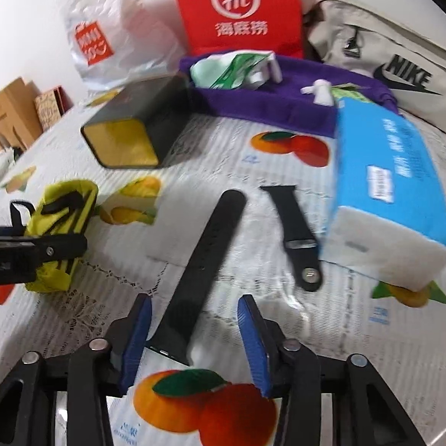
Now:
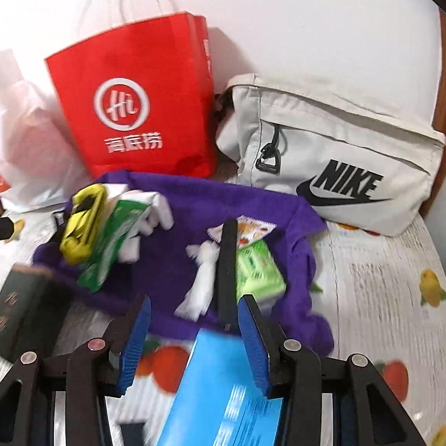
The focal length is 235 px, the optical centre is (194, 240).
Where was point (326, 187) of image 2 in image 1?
[394, 72]
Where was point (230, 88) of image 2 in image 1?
[319, 2]
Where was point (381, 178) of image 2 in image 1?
[430, 75]
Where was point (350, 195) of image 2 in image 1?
[411, 83]
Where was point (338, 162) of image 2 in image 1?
[400, 57]
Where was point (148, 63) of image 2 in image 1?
out of view
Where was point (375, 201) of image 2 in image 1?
[429, 92]
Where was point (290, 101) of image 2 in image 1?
[364, 14]
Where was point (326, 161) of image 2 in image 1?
[392, 54]
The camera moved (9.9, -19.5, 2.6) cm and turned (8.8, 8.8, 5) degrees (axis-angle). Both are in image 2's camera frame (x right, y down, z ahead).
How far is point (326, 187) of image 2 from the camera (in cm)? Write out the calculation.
Same point in image 1: (394, 72)
Lens distortion: too large to triangulate
Depth by eye ≈ 25.8 cm
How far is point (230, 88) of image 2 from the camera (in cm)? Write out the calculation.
Same point in image 1: (319, 2)
Lens distortion: too large to triangulate
Depth by eye ≈ 26.6 cm
